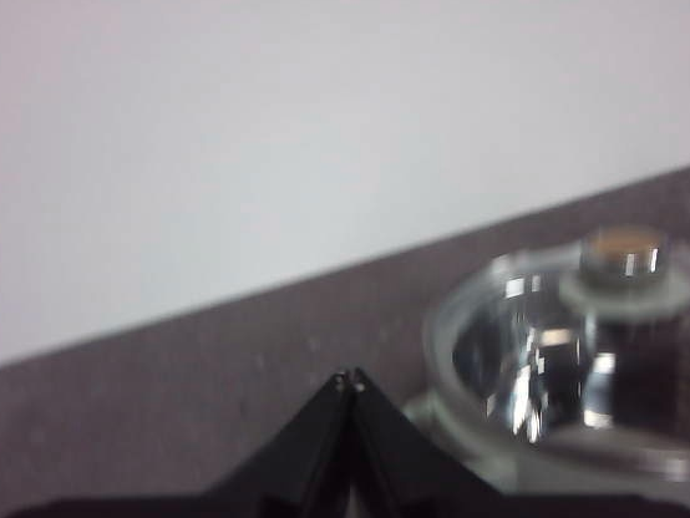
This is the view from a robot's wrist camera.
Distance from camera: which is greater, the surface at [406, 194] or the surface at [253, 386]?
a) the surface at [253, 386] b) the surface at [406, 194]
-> b
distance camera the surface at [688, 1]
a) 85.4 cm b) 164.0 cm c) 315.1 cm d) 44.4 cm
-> a
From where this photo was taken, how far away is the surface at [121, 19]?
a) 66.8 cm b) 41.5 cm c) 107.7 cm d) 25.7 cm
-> a
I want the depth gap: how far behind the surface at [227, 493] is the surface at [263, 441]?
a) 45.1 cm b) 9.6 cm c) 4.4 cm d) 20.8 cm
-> a
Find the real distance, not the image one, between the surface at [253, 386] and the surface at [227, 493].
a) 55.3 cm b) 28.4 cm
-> a
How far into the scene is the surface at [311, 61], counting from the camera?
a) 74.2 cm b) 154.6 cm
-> a
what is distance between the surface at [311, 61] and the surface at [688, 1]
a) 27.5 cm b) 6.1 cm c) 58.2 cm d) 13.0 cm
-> c
